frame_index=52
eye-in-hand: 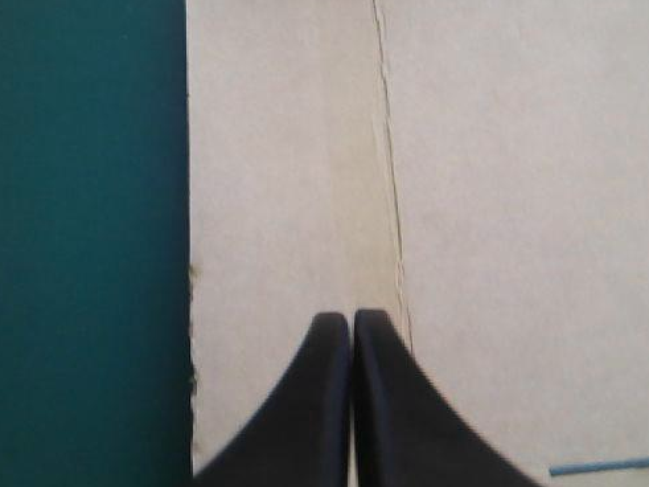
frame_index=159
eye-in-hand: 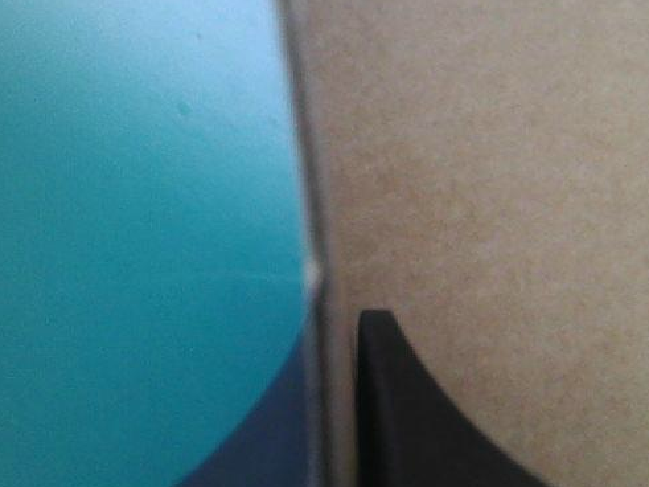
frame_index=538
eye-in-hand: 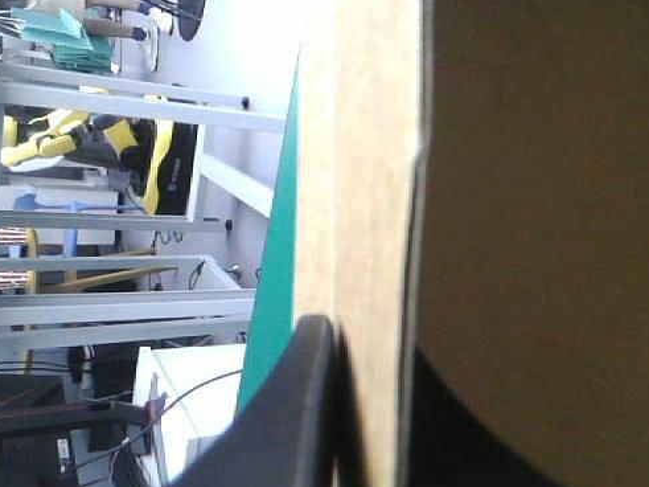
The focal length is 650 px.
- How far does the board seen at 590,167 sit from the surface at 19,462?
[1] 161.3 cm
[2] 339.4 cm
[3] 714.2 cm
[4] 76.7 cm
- 1
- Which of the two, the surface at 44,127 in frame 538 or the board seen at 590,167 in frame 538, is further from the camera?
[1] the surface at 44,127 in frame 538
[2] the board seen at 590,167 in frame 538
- 1
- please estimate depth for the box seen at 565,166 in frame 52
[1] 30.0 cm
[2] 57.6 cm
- 1
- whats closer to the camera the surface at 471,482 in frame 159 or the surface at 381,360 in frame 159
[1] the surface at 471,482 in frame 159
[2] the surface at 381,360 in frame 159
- 1
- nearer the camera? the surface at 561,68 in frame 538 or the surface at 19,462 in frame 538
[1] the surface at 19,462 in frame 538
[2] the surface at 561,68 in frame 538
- 2
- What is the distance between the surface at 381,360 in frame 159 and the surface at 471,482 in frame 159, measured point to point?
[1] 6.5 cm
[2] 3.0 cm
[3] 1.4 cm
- 2
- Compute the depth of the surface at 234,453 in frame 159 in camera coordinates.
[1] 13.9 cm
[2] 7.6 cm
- 2
